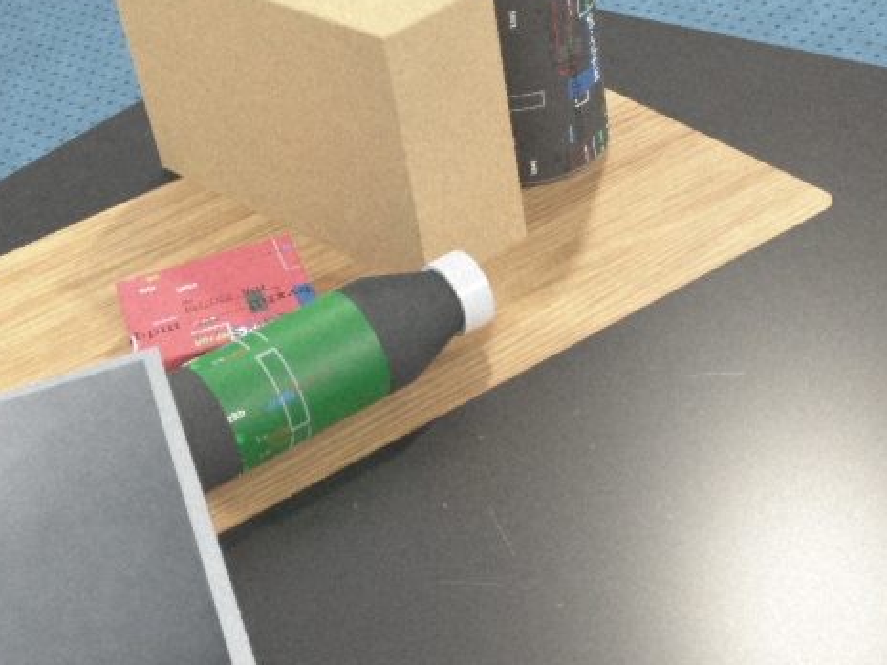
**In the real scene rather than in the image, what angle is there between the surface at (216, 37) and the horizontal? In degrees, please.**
90 degrees

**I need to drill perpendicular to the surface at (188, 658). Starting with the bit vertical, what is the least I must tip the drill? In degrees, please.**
90 degrees

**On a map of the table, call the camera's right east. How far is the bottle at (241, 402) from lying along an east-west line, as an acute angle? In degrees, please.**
35 degrees

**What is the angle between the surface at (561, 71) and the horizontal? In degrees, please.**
90 degrees

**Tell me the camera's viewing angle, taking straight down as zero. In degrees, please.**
56 degrees

